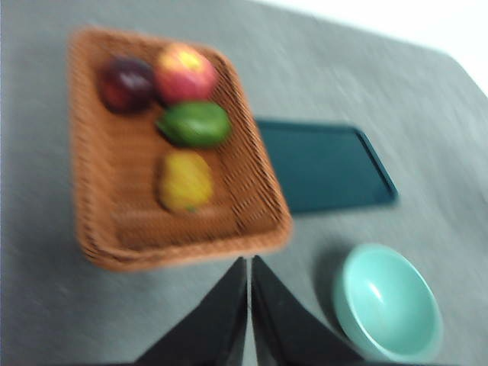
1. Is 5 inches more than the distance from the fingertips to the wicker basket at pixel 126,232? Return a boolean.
false
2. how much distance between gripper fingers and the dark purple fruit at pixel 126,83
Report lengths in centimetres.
around 30.8 centimetres
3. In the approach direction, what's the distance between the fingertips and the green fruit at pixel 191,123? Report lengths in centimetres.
around 27.6 centimetres
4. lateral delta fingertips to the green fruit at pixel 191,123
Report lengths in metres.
left 0.066 metres
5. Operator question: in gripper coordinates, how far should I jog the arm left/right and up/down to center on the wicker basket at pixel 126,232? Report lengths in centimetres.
left 12.0 centimetres; down 9.0 centimetres
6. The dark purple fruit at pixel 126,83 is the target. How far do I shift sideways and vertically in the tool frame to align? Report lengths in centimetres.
left 13.1 centimetres; up 4.1 centimetres
